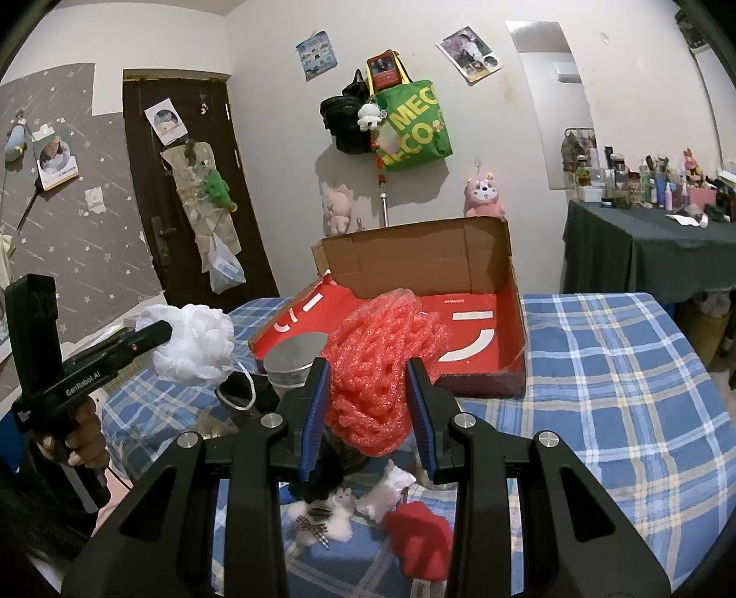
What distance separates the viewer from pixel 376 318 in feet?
0.410

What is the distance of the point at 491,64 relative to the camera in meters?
0.881

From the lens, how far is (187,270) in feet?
4.262

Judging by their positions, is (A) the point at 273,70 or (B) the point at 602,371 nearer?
(B) the point at 602,371

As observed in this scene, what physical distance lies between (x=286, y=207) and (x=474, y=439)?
1766mm

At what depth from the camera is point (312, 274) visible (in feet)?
5.877

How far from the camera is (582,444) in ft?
0.551

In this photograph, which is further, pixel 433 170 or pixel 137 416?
pixel 433 170

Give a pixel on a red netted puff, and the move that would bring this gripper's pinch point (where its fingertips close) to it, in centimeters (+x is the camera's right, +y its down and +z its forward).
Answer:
(382, 364), offset (0.6, -0.9, -2.0)

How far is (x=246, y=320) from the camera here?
0.633 meters

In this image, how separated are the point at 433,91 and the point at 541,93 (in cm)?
52.0

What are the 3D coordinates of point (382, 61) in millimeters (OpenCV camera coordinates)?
(80, -1068, 983)

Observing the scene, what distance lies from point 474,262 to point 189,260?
1424mm

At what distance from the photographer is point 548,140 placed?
0.945 m

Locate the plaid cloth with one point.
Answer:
(621,391)

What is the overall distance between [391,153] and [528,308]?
960 mm

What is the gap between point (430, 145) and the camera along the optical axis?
1028 mm

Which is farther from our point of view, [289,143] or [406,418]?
[289,143]

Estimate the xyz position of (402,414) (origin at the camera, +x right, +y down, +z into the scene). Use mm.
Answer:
(15, 48, 106)
